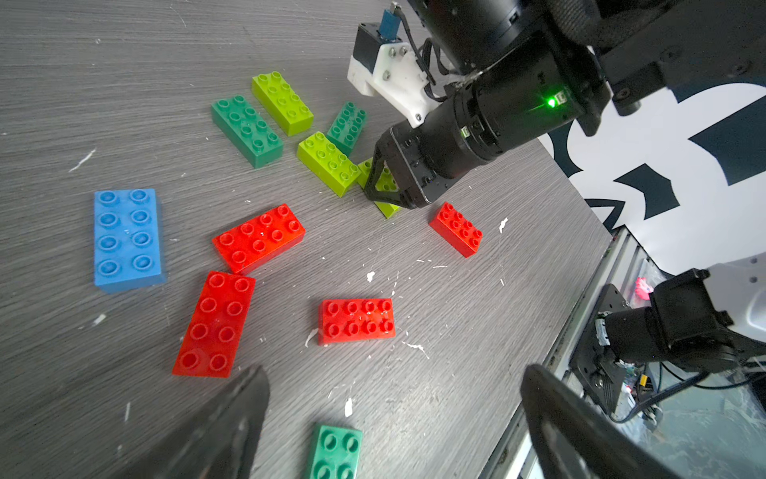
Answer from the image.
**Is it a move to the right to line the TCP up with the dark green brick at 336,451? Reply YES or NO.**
NO.

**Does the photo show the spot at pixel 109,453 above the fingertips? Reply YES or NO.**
NO.

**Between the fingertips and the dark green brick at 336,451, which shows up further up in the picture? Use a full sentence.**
The fingertips are further up in the picture.

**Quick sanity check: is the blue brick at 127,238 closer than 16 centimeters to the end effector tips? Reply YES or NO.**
NO.

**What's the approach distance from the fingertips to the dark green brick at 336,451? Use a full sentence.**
Along the gripper's pointing direction, the dark green brick at 336,451 lies ahead of the fingertips by 36 millimeters.

